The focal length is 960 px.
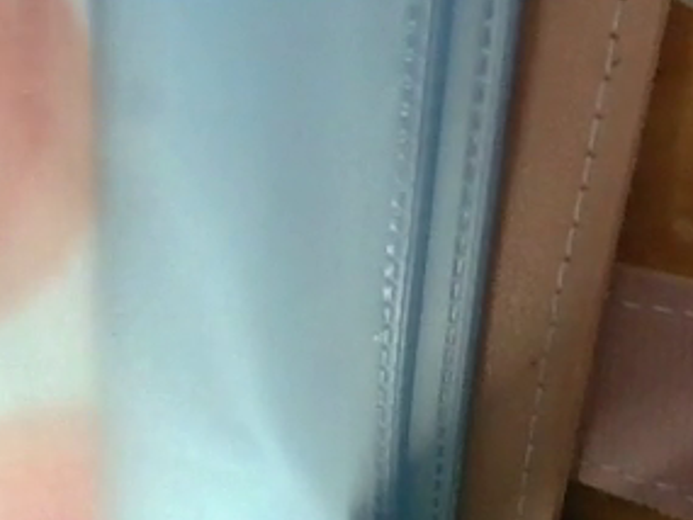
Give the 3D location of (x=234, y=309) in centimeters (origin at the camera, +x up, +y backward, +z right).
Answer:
(-0.5, -8.8, -1.0)

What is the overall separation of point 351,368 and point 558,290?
2.0 cm

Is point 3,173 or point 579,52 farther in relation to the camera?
point 3,173

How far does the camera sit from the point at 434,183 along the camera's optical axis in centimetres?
7.7

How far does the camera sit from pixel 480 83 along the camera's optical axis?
0.238 ft

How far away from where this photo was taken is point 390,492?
9.0 centimetres

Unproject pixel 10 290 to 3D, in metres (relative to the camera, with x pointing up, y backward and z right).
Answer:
(-0.003, -0.097, -0.032)

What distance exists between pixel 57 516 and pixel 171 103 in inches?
1.94

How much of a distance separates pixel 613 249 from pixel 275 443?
0.124 feet

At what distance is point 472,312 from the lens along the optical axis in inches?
3.15

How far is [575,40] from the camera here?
0.070 metres

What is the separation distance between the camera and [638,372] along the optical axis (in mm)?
79

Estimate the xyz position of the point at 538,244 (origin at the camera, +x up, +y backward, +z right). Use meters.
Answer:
(0.001, -0.076, 0.016)

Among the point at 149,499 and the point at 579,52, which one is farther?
the point at 149,499

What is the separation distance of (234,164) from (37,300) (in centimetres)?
2.7

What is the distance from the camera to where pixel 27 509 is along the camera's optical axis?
107 mm

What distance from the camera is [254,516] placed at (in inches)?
3.83

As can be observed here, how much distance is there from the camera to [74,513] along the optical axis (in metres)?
0.105

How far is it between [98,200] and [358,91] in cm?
2.8

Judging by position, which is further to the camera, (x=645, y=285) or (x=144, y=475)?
(x=144, y=475)
